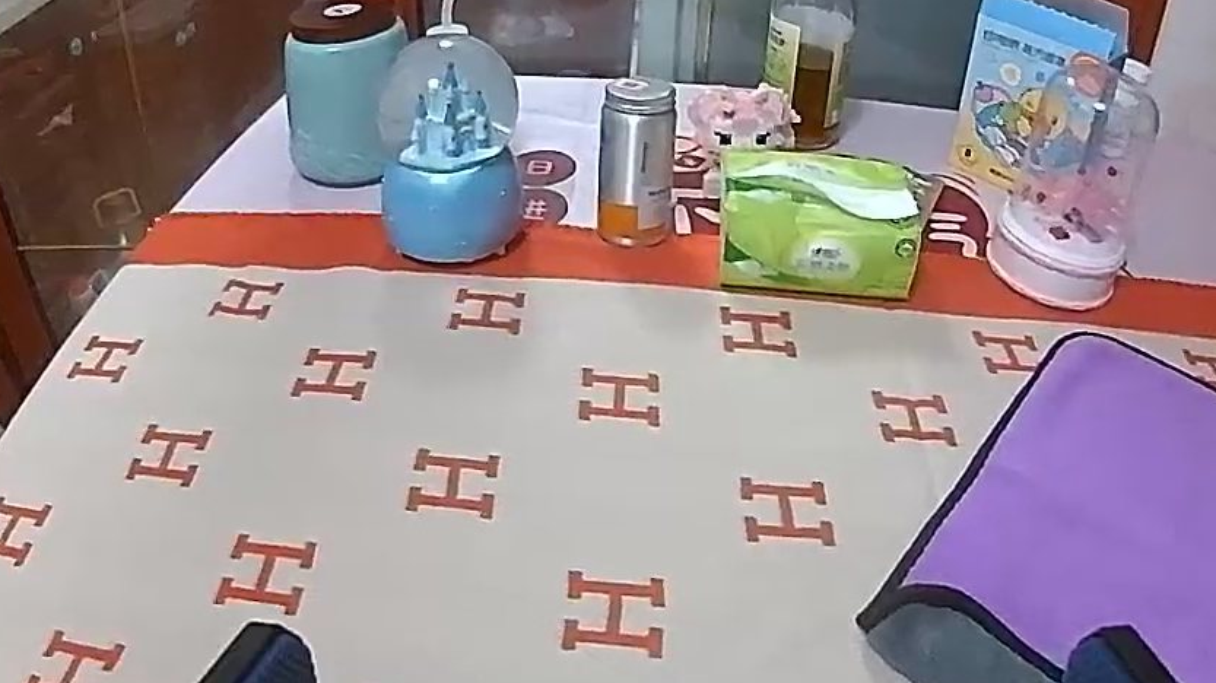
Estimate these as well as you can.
- Which side of the blue snow globe, left or right from the camera's view, is farther from the oil bottle near <812, 47> for a hand to reach in?
- Left
- Treated as a south-up map, would the green tissue pack lie to the south of the teal jar?
- No
- If the robot was trying to centre the teal jar, did its aim overshoot to the left?
- No
- Making a two-panel strip of the oil bottle near <812, 47> and the pink dome toy arranged as they are in the photo, which panel goes on the left, the oil bottle near <812, 47> or the pink dome toy?
- The oil bottle
- In a horizontally flipped copy of this photo, which side would the blue snow globe be on compared with the pink dome toy, right or left?
- Right
- Suppose a robot must pull the teal jar, not push it, so it ends up further off-centre in the image. Which side of the teal jar should the gripper hold, right or left?
- Left
